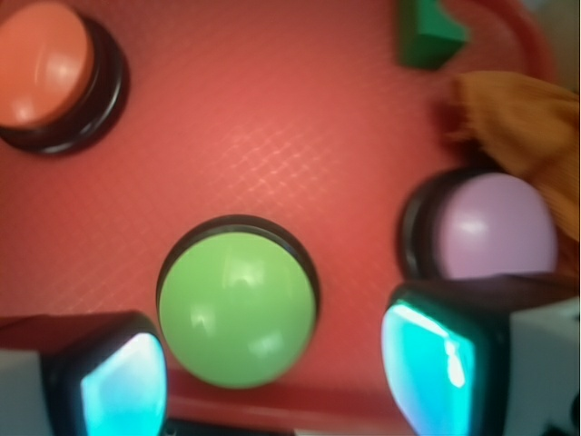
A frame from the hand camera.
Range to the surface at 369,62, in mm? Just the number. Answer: 185
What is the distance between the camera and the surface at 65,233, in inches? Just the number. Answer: 7
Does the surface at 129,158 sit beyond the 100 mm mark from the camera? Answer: Yep.
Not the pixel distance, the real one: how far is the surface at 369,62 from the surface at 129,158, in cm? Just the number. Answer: 16
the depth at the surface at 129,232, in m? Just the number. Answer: 0.17
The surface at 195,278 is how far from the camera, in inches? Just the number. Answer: 5
